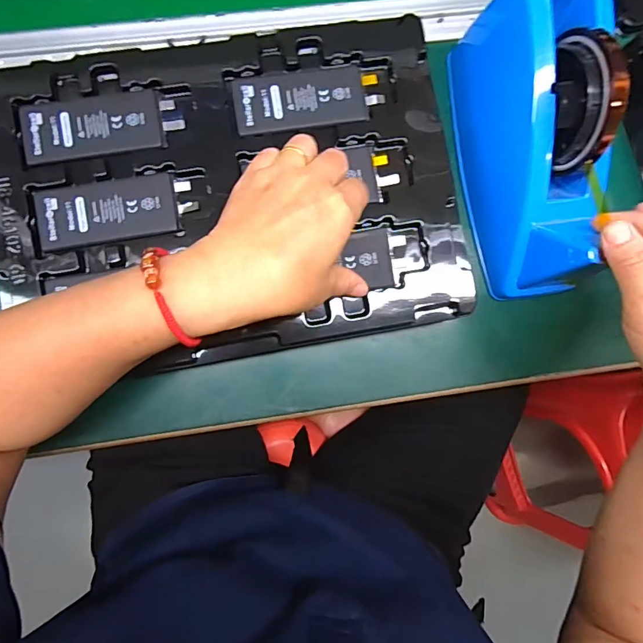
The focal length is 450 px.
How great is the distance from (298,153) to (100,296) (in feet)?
0.468

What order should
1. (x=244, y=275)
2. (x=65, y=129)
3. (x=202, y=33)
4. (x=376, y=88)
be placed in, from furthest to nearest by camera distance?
(x=202, y=33), (x=376, y=88), (x=65, y=129), (x=244, y=275)

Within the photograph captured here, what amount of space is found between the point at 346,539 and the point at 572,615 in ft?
0.603

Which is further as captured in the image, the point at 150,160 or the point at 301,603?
the point at 150,160

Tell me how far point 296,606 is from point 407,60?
1.240 feet

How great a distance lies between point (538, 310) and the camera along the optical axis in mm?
395

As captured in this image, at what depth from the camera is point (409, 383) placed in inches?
14.80

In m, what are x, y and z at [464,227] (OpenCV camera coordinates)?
(0.119, -0.080, 0.387)

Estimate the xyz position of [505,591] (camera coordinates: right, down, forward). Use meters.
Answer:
(0.337, 0.499, 0.876)

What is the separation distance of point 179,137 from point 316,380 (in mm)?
211

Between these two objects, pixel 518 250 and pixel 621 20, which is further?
pixel 621 20

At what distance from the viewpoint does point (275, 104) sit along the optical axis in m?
0.324

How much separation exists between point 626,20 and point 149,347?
0.477 metres

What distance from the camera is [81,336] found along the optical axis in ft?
0.761

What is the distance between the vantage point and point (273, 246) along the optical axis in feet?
0.776

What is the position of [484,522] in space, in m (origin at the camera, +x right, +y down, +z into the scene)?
(0.315, 0.391, 0.919)

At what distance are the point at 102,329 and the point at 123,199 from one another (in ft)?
0.406

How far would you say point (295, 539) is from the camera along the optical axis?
0.350 meters

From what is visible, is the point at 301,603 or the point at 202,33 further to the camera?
the point at 202,33

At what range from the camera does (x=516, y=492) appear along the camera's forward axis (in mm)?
974

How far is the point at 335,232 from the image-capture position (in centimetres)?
25.2

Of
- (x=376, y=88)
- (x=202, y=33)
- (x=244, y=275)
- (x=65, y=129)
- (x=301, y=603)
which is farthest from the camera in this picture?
(x=202, y=33)

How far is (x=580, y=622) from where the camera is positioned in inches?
14.05
